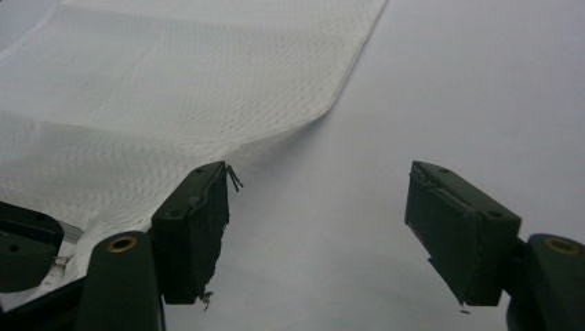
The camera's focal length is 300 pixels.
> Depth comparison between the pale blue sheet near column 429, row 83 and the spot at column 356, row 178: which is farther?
The pale blue sheet near column 429, row 83 is more distant.
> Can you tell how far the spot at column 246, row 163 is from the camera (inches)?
The depth is 7.6 in.
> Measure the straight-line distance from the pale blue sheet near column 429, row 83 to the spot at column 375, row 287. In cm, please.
Estimated: 14.0 cm.
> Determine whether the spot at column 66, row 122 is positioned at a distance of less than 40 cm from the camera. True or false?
true
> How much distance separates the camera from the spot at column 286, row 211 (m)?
Close to 0.171 m.
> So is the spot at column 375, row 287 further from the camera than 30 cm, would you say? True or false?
false
